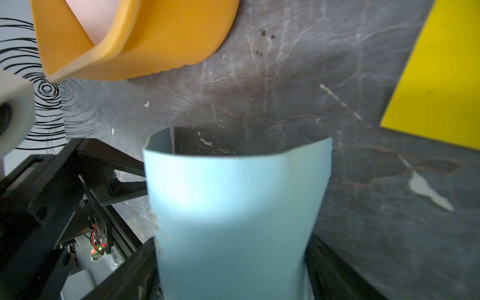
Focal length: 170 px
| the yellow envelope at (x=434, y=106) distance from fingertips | 10.3 cm. |
